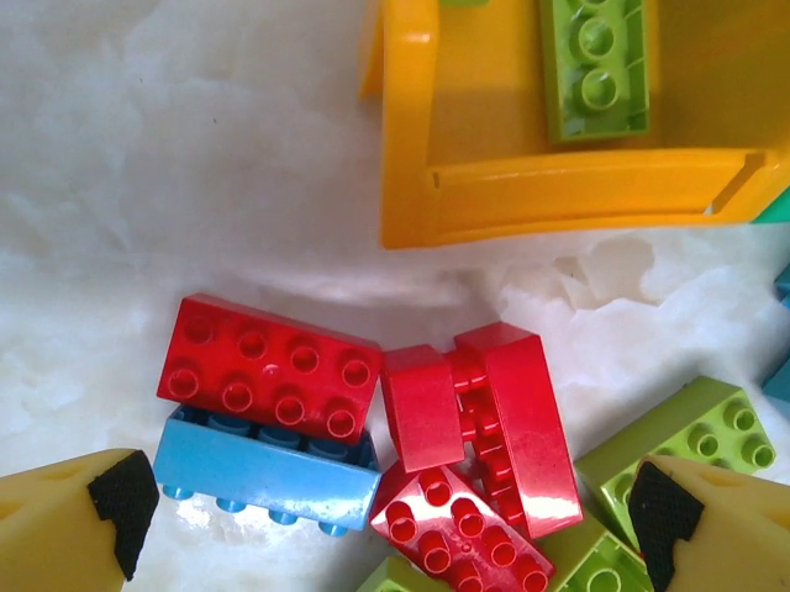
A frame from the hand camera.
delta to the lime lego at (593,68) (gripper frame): right 0.07 m, up 0.07 m and forward 0.11 m
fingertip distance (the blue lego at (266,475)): 0.06 m
